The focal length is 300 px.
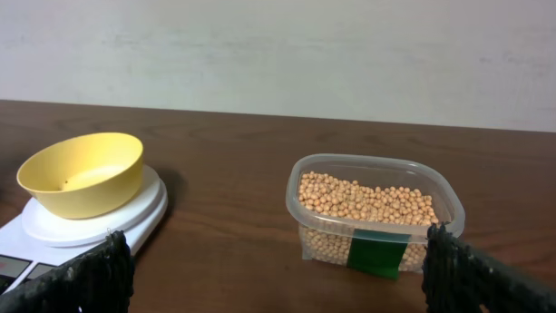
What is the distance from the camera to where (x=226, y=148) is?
0.503 metres

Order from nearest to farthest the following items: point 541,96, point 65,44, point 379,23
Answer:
point 379,23
point 541,96
point 65,44

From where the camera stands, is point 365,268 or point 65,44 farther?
point 65,44

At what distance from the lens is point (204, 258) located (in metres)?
0.304

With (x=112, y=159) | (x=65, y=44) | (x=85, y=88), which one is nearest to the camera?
(x=112, y=159)

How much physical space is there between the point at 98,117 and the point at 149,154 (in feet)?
0.799

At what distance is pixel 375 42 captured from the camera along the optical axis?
53.2 cm

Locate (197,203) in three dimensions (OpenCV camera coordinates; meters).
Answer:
(-0.104, 0.061, 0.378)

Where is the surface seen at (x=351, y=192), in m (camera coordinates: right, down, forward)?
(0.073, 0.036, 0.296)

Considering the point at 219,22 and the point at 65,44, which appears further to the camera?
the point at 65,44

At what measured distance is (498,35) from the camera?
506mm

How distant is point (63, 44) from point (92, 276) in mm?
718

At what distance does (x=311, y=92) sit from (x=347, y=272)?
0.391 metres

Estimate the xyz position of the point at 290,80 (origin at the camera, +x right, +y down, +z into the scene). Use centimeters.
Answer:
(2.5, -15.1, 58.5)

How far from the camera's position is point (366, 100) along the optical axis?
1.930 ft

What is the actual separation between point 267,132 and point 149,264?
319 millimetres

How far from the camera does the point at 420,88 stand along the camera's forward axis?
1.855 ft

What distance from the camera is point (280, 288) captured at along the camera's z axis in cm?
27.2

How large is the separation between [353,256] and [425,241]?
0.066m

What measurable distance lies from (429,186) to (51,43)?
2.466 ft

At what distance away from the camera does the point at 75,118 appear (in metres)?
0.632

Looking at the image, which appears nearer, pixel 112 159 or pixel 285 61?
pixel 112 159

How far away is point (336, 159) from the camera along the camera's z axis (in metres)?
0.336
